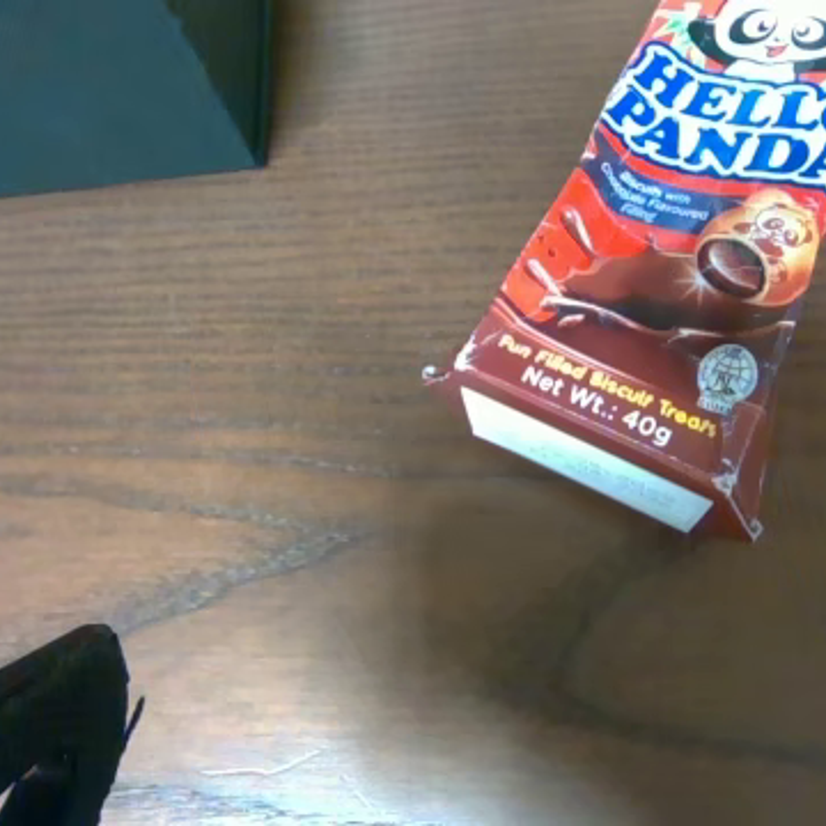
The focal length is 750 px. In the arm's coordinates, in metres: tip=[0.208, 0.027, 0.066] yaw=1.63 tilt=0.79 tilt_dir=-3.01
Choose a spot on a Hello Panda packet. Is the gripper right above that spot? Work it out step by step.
Hello Panda packet: at (609, 379)
Where the gripper would land: (503, 685)
Offset right in the image ≈ 0.022 m
Offset up in the image ≈ 0.055 m
Image right, in the arm's axes = (cos(yaw), sin(yaw)) = (cos(1.63), sin(1.63)) = (-0.059, 0.998)
Image up, in the arm's axes = (-sin(yaw), cos(yaw)) = (-0.998, -0.059)
Move = offset right × image right + offset up × image up = 0.022 × (-0.059, 0.998) + 0.055 × (-0.998, -0.059) = (-0.056, 0.019) m
New position = tip + move = (0.208, 0.027) + (-0.056, 0.019) = (0.152, 0.046) m
Length of the move = √((-0.056)² + 0.019²) = 0.059 m
Lined up (within 0.02 m)? 0.059 ≥ 0.02, so no
